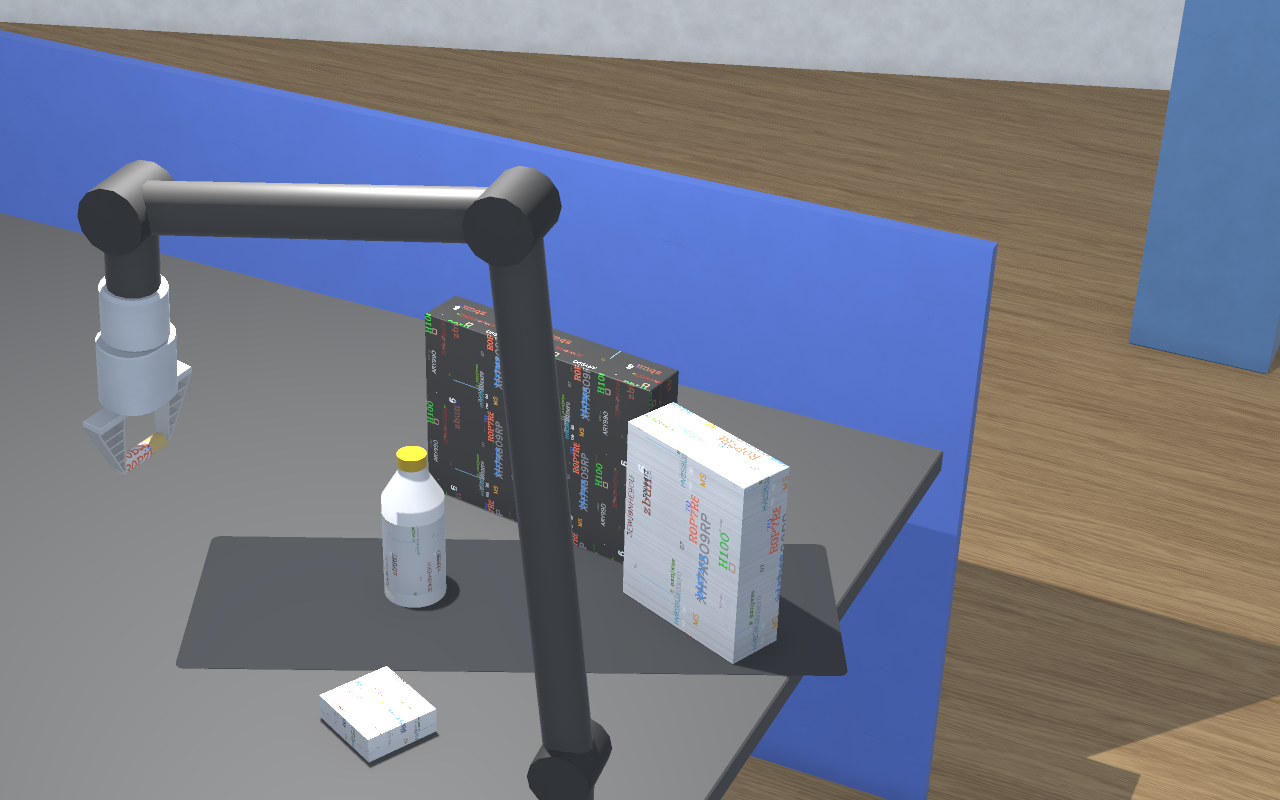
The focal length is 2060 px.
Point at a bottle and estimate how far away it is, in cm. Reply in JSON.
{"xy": [413, 533], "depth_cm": 207.1}
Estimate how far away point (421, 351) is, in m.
2.598
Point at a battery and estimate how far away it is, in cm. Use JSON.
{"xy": [144, 451], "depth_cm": 171.5}
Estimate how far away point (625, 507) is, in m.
2.098
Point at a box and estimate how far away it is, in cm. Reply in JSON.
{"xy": [704, 530], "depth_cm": 201.2}
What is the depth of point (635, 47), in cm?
525.0
